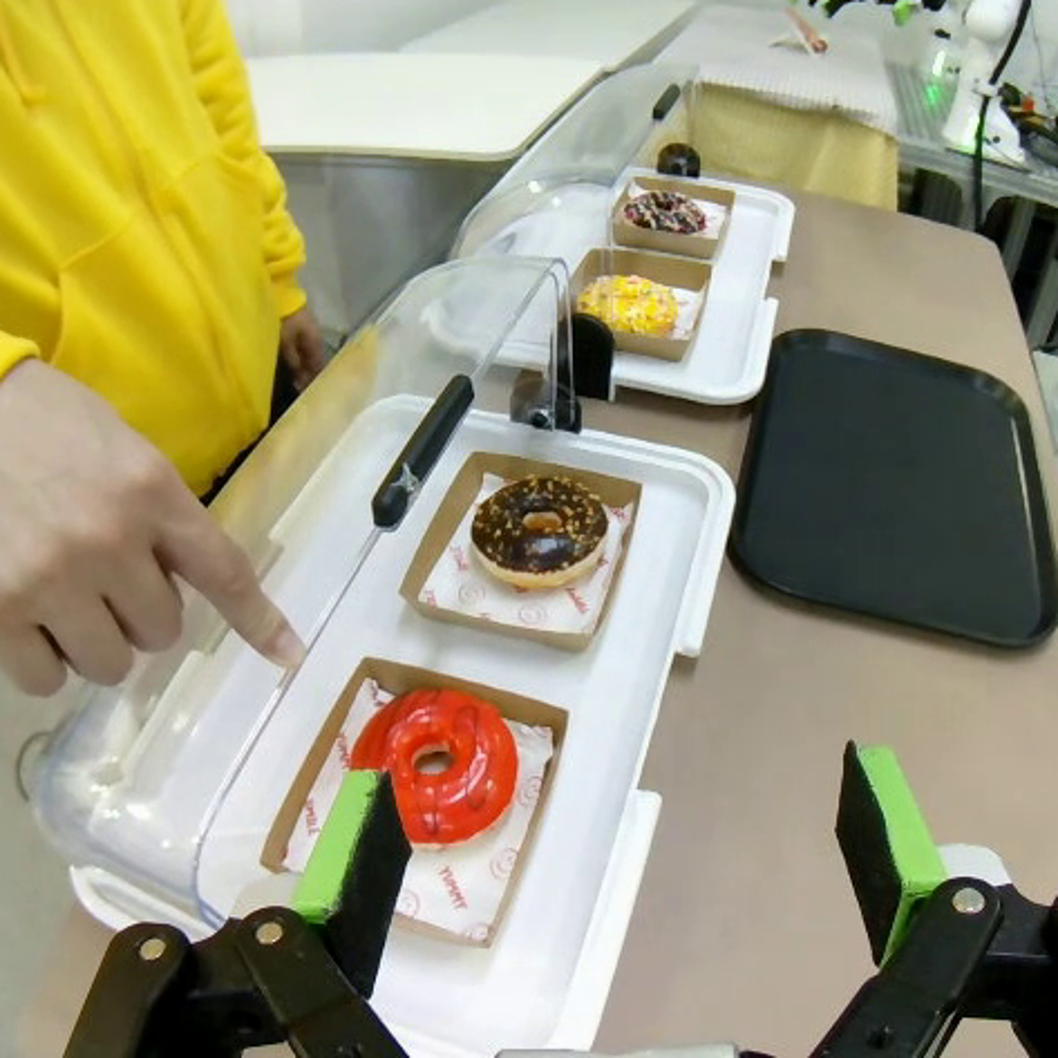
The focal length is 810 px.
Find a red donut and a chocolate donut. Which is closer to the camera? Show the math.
Red donut: at (455, 801), depth ≈ 40.8 cm
Chocolate donut: at (540, 531), depth ≈ 54.5 cm
Comparison: 40.8 < 54.5
Closer to the camera: red donut
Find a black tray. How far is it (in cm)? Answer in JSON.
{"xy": [893, 493], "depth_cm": 62.1}
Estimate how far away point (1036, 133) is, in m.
1.778
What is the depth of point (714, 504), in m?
0.577
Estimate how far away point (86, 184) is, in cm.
38.2
